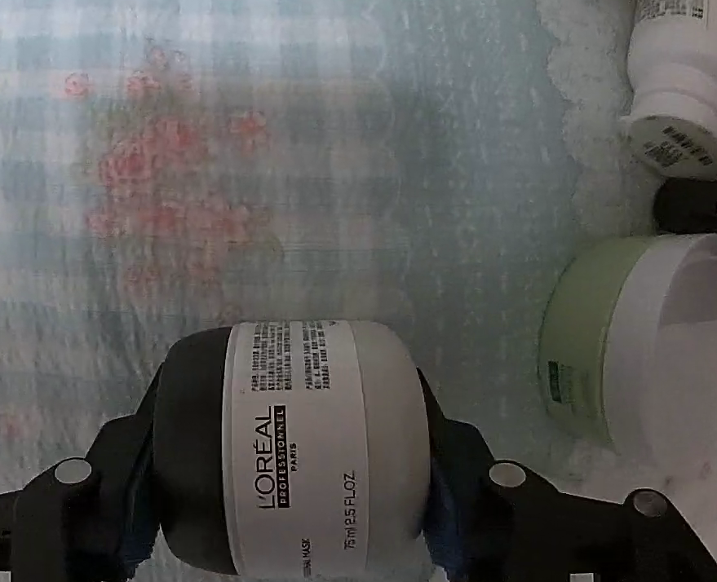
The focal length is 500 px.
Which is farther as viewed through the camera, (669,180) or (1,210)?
(669,180)

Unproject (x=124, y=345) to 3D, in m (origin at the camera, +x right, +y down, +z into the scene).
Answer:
(-0.061, 0.015, 0.121)

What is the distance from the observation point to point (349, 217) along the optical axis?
5.31 inches

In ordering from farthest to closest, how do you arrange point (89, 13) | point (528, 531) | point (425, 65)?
point (425, 65), point (89, 13), point (528, 531)

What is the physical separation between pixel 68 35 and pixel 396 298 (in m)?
0.119

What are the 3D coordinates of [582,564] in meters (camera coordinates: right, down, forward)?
(0.039, 0.046, 0.070)

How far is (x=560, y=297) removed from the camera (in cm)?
14.2

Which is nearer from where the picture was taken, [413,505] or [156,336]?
[413,505]

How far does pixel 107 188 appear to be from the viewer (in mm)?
117

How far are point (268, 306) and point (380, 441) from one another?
0.056 metres

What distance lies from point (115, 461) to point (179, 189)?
72mm

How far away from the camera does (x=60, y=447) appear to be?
0.377 ft

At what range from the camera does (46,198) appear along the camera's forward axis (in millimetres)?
113

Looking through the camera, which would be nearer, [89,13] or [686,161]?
[89,13]

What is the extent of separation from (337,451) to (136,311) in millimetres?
69

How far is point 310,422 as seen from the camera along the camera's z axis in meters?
0.087

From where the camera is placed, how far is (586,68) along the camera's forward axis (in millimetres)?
151

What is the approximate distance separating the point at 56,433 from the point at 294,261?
82mm

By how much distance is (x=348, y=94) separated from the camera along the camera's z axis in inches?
5.20

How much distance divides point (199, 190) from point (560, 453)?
0.460 feet

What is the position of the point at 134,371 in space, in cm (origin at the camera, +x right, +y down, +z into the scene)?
(-5.8, 2.2, 12.2)

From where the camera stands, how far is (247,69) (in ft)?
0.406

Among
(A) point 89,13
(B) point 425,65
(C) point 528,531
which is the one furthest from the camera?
(B) point 425,65
